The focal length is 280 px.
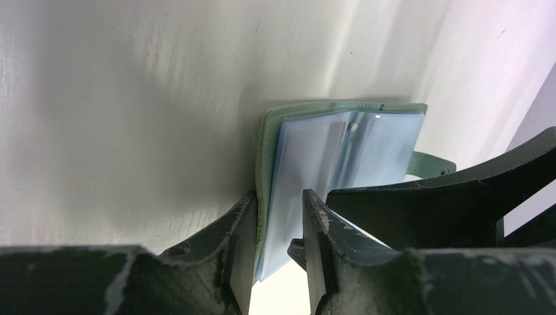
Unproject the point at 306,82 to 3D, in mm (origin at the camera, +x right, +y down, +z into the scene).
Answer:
(12, -38, 140)

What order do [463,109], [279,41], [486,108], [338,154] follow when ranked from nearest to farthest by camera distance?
1. [279,41]
2. [338,154]
3. [463,109]
4. [486,108]

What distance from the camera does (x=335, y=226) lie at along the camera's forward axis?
0.09 meters

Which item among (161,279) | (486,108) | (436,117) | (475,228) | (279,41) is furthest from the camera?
(486,108)

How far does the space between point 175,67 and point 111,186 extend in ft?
0.16

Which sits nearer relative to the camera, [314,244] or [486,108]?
[314,244]

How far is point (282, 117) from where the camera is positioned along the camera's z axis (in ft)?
0.43

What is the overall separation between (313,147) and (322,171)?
2.3 centimetres

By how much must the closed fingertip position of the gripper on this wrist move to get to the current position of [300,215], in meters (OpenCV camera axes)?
(0.013, 0.016, 0.021)

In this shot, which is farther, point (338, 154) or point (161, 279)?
point (338, 154)

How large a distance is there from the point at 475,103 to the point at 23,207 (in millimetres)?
389

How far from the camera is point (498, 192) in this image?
0.13m

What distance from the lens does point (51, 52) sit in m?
0.07

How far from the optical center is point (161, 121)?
4.02 inches

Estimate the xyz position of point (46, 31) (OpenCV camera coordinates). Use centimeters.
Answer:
(-6.2, -3.3, 7.3)

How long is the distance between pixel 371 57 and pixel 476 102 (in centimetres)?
23.2

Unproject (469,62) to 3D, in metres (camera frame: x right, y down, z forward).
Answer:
(0.173, -0.089, 0.261)

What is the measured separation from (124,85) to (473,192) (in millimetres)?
153

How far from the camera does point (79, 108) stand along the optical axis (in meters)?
0.08

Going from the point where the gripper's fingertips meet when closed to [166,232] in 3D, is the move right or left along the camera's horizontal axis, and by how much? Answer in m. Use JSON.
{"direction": "left", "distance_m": 0.049}

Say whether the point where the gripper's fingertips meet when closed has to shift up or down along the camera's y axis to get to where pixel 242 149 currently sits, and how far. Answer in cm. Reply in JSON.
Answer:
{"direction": "up", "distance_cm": 2.2}

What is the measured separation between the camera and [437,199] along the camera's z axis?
0.474 feet

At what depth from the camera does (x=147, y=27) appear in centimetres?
8.7

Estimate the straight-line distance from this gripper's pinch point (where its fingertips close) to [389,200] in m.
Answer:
0.06

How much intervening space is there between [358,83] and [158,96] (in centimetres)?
11.5

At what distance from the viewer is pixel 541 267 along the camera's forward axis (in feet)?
0.10
